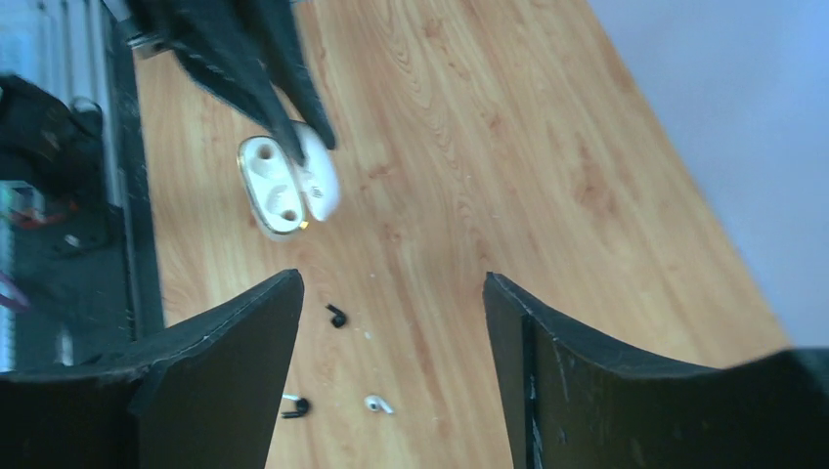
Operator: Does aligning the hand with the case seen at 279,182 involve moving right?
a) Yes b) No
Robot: b
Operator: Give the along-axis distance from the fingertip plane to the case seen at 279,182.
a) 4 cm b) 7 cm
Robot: b
